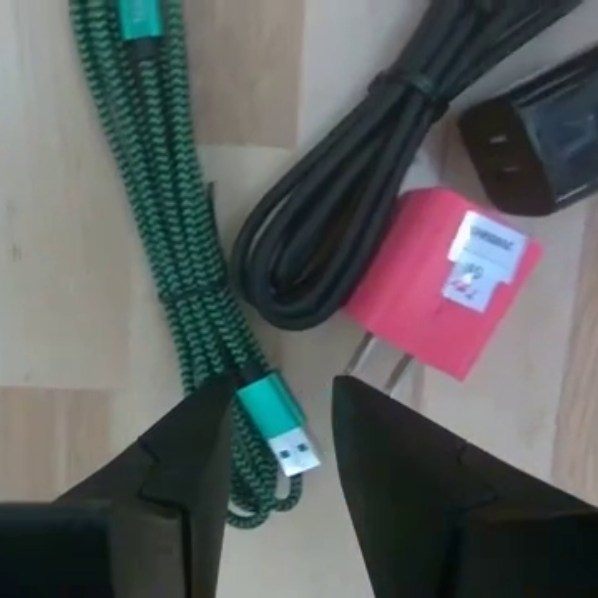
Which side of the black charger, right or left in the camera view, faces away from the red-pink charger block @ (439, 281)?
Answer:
right
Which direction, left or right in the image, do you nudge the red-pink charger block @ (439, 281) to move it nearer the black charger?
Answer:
right
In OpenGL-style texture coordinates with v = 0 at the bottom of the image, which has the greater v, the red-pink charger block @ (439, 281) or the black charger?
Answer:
the black charger
